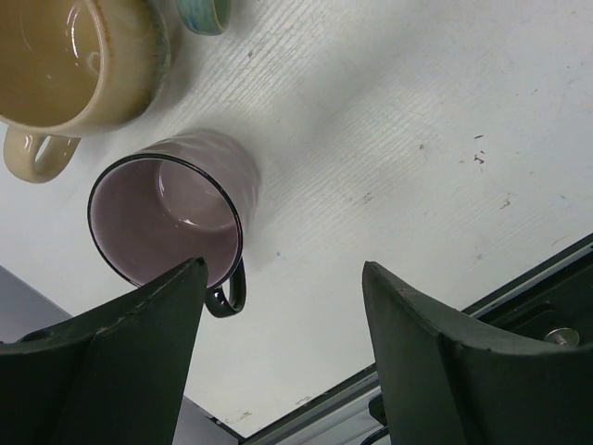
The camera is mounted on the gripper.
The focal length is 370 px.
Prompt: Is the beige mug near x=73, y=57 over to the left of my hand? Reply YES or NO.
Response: YES

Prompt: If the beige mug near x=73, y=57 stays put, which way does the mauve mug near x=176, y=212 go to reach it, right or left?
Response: left

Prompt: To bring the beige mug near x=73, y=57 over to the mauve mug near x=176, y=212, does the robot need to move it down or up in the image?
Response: down

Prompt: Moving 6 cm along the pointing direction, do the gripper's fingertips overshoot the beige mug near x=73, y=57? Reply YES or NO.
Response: NO

